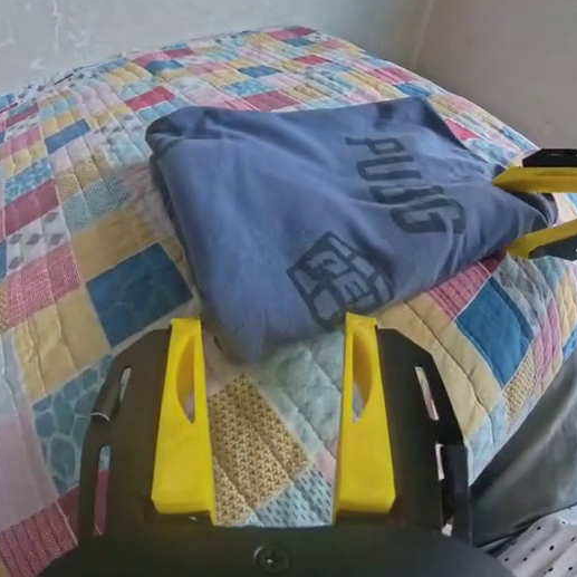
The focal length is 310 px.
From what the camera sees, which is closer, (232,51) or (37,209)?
(37,209)

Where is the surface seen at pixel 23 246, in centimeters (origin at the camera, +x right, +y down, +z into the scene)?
(-28.0, -5.0, 25.9)

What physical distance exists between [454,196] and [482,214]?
0.030m

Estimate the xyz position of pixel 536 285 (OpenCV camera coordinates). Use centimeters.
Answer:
(26.0, -0.8, 26.7)

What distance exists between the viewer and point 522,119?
1041mm

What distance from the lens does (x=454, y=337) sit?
0.739ft

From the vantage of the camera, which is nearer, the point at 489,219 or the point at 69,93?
the point at 489,219

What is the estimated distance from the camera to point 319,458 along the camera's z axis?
171 millimetres

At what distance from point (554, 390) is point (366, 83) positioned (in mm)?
616

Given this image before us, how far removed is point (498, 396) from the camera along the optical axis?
0.209m

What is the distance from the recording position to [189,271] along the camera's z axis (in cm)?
24.6

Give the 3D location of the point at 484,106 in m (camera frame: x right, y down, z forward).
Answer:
(0.910, -0.858, 1.153)

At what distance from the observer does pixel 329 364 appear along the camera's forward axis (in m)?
0.205

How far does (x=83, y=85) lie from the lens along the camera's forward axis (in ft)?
1.649

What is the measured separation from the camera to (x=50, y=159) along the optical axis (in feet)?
1.152

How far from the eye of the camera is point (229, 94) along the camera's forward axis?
459 millimetres

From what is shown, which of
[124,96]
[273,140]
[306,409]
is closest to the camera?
[306,409]

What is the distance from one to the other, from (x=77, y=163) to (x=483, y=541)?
29.90 inches

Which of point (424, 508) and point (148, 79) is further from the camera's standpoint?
point (148, 79)

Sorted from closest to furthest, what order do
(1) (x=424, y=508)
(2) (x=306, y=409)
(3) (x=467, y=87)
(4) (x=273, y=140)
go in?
(1) (x=424, y=508) < (2) (x=306, y=409) < (4) (x=273, y=140) < (3) (x=467, y=87)

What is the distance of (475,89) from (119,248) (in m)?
1.617

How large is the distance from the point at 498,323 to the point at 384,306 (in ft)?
0.387

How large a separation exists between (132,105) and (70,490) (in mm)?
535
